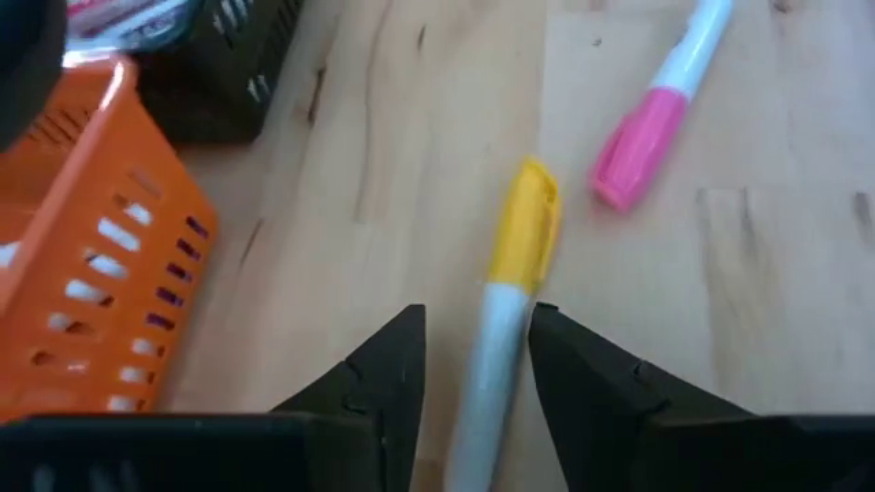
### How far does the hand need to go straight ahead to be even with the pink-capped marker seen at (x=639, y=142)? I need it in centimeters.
2.8 centimeters from the fingertips.

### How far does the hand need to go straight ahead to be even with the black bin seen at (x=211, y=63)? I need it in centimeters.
3.6 centimeters from the fingertips.

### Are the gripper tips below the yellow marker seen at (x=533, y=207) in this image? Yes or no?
Yes.

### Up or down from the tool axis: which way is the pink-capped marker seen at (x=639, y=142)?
You'd move up.

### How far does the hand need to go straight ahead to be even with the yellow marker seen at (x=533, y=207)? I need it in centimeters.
1.9 centimeters from the fingertips.

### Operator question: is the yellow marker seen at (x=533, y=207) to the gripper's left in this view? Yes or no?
no

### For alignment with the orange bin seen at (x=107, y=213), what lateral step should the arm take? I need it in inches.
3.2 inches to the left or so.

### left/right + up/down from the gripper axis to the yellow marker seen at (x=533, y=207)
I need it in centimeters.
It's 1.5 centimeters to the right and 2.6 centimeters up.

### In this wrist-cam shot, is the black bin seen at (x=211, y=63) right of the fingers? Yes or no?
no

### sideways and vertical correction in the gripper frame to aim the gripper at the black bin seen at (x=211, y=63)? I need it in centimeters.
The sideways and vertical offset from the gripper's axis to the black bin seen at (x=211, y=63) is 7.4 centimeters to the left and 6.2 centimeters up.

